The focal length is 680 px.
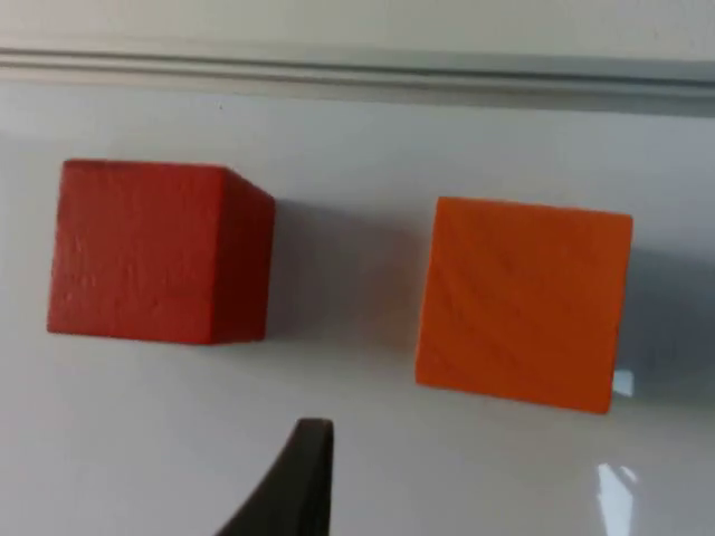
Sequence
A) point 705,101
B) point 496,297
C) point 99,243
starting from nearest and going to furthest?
point 496,297 → point 99,243 → point 705,101

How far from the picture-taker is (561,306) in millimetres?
171

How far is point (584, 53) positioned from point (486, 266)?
0.099m

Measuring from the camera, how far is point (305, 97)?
24.3cm

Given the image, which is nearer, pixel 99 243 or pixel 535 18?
pixel 99 243

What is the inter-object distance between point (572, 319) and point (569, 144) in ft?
0.263

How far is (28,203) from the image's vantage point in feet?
0.857

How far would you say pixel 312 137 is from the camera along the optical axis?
24.2cm

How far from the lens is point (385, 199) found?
0.774 feet

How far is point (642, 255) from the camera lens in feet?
0.720

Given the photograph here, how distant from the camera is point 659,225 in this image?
219mm

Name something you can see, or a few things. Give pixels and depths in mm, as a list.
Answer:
- orange cube (522, 303): 173 mm
- red cube (156, 250): 195 mm

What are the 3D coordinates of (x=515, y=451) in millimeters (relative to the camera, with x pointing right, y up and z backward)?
(52, -54, -223)

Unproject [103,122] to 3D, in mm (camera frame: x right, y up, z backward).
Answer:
(-95, 62, -257)

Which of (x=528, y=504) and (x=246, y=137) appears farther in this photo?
(x=246, y=137)

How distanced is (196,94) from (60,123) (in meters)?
0.055

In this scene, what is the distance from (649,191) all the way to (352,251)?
0.323 ft

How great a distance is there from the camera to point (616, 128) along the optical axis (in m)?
0.223
